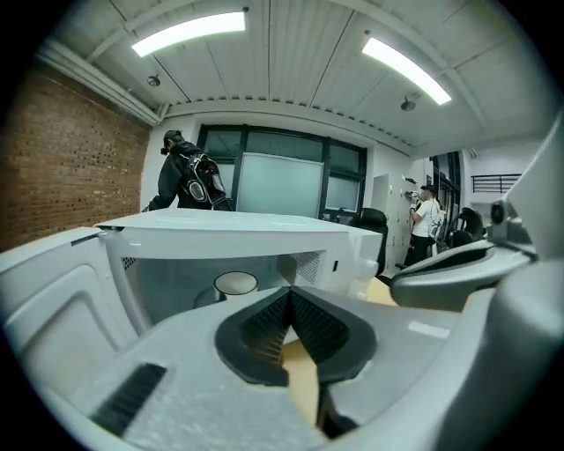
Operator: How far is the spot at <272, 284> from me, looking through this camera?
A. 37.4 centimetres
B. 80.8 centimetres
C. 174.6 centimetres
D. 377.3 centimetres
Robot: A. 37.4 centimetres
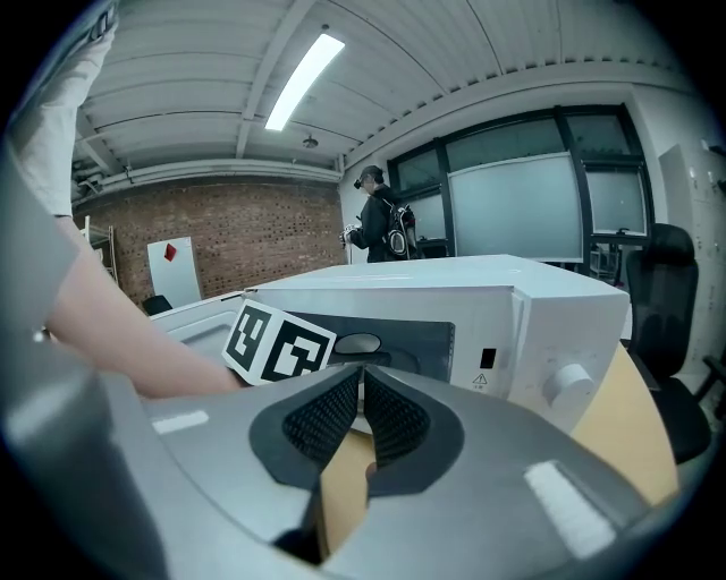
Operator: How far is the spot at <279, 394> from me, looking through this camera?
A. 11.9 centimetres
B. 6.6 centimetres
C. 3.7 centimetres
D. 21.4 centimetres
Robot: B. 6.6 centimetres
